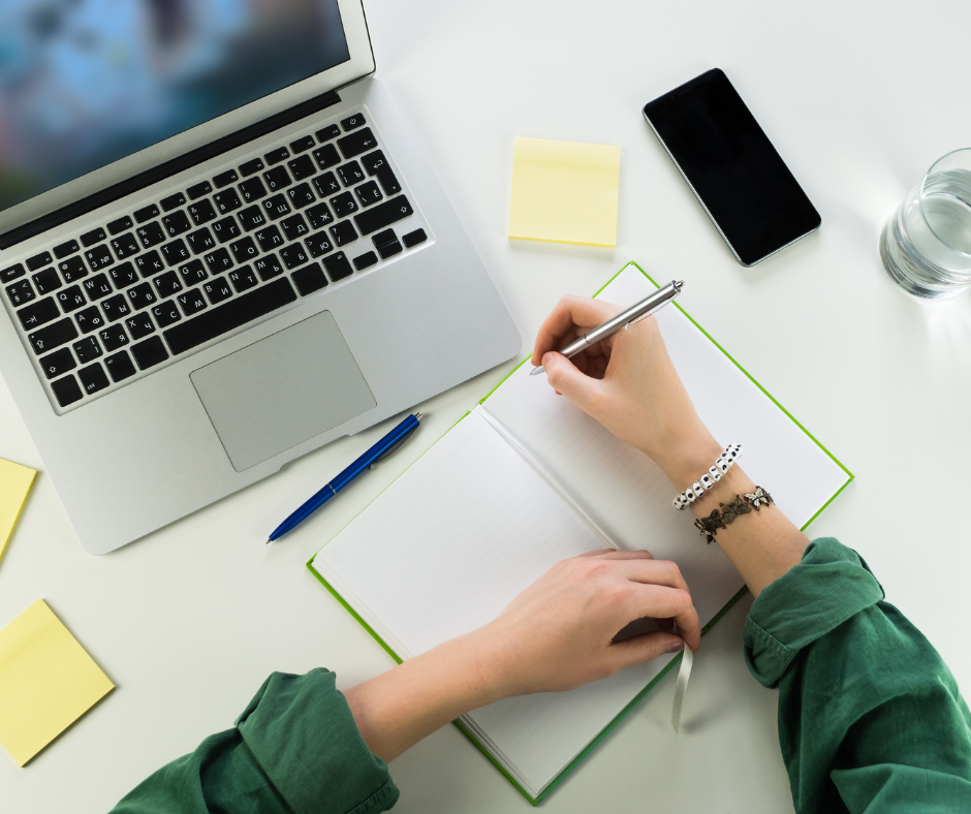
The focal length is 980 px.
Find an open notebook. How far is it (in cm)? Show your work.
Pixel: (556, 515)
Edge pixels: (382, 644), (766, 396)
Apparent span = √((766 − 382)² + (644 − 396)²) = 457 px
Physical span ≈ 31.6 cm
Depth = focal length × physical span / apparent span = 980 × 31.6 / 457 = 67.8 cm
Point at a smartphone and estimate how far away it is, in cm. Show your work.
Pixel: (732, 167)
Edge pixels: (677, 89), (786, 244)
Apparent span = √((786 − 677)² + (244 − 89)²) = 189 px
Physical span ≈ 14.2 cm
Depth = focal length × physical span / apparent span = 980 × 14.2 / 189 = 73.6 cm
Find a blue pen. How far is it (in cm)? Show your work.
Pixel: (351, 474)
Edge pixels: (267, 540), (421, 416)
Apparent span = √((421 − 267)² + (540 − 416)²) = 198 px
Physical span ≈ 13.9 cm
Depth = focal length × physical span / apparent span = 980 × 13.9 / 198 = 68.8 cm
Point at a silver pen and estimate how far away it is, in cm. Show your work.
Pixel: (622, 319)
Edge pixels: (531, 375), (684, 282)
Apparent span = √((684 − 531)² + (375 − 282)²) = 179 px
Physical span ≈ 11.7 cm
Depth = focal length × physical span / apparent span = 980 × 11.7 / 179 = 64.1 cm
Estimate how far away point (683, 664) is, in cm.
63.9
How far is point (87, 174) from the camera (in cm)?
66.4
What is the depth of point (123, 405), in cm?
66.8
